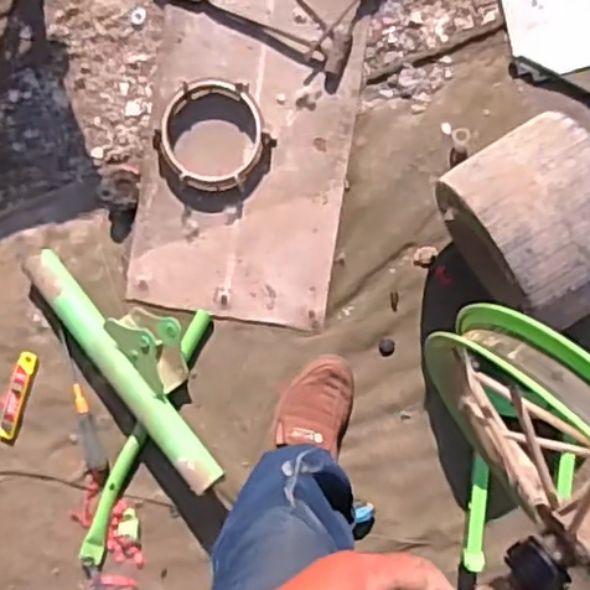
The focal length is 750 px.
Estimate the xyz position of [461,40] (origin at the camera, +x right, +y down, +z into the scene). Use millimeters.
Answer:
(241, -357, 1108)

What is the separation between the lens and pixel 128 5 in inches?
44.58

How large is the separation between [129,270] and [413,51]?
1.701 ft

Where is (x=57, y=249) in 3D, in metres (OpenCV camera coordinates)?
(-0.348, -0.061, 1.138)

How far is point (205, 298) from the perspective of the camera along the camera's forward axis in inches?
43.98

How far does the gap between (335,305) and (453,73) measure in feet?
1.222

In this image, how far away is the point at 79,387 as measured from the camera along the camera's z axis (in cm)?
113.1

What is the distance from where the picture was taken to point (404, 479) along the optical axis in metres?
1.092

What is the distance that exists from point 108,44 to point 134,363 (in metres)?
0.463

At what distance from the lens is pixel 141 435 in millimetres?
1118

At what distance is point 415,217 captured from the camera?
3.603 feet

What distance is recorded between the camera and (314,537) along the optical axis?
70.7cm

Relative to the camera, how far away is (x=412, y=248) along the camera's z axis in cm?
110.3

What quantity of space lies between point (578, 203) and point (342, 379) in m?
0.411

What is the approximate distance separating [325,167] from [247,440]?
0.419 meters

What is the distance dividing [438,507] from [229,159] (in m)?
0.589

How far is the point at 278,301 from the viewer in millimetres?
1116

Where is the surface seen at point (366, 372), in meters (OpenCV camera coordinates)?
(0.108, 0.120, 1.114)
